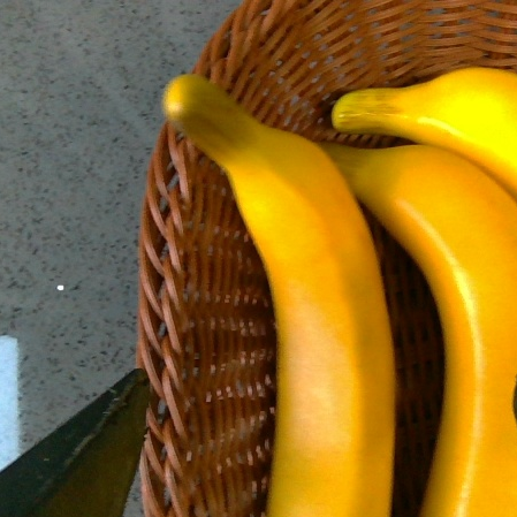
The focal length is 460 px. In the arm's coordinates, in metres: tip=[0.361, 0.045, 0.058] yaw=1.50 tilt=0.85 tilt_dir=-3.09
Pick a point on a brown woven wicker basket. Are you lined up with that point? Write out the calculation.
Brown woven wicker basket: at (284, 56)
Spot straight below the gripper: (337, 399)
Offset right in the picture ~ -0.018 m
Offset up in the picture ~ 0.125 m
Picture right, in the arm's axes = (cos(yaw), sin(yaw)) = (cos(1.50), sin(1.50)) = (0.071, 0.997)
Picture up, in the arm's axes = (-sin(yaw), cos(yaw)) = (-0.997, 0.071)
Move = offset right * picture right + offset up * picture up = -0.018 * (0.071, 0.997) + 0.125 * (-0.997, 0.071) = (-0.126, -0.009) m
Target = tip + move = (0.361, 0.045) + (-0.126, -0.009) = (0.235, 0.036) m
Length of the move = sqrt((-0.126)**2 + (-0.009)**2) = 0.126 m
Lined up (within 0.02 m)? 0.126 >= 0.02, so no
